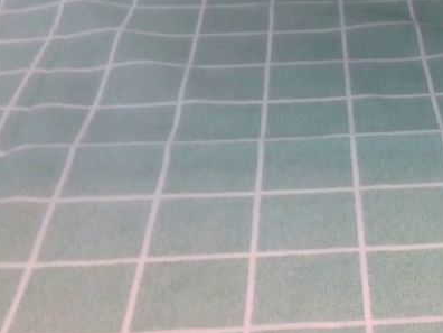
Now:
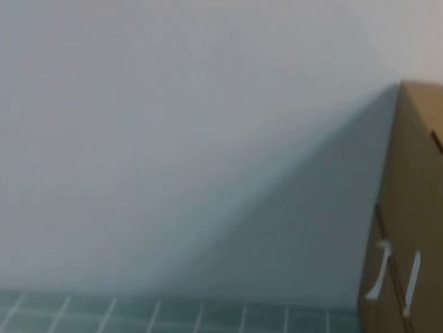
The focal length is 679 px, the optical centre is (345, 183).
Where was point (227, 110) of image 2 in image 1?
out of view
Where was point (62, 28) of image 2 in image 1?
out of view
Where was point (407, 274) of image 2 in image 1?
out of view
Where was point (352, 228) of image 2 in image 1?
out of view
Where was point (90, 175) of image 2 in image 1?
out of view
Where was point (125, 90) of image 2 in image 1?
out of view
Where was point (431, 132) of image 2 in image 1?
out of view
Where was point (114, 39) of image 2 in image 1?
out of view
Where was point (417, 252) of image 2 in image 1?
out of view
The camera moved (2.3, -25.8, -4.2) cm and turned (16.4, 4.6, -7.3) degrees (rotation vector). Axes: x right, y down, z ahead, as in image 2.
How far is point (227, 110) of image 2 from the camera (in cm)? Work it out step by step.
Match in image 1: out of view, so can't triangulate
Depth ≈ 69.5 cm
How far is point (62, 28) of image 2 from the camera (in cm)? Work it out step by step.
Match in image 1: out of view, so can't triangulate
Depth ≈ 64.4 cm
